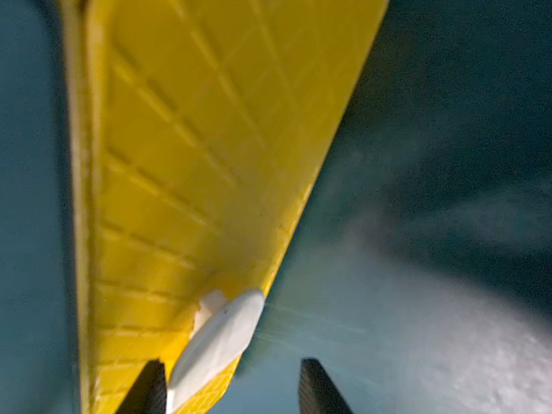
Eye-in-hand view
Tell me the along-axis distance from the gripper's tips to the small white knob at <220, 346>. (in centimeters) approx. 1.2 centimeters
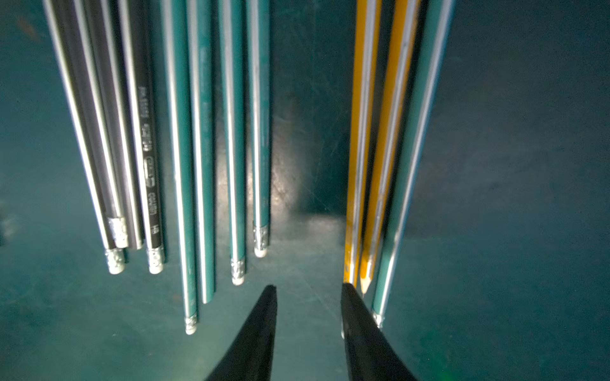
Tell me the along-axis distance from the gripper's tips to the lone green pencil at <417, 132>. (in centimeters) approx. 2.1 centimeters
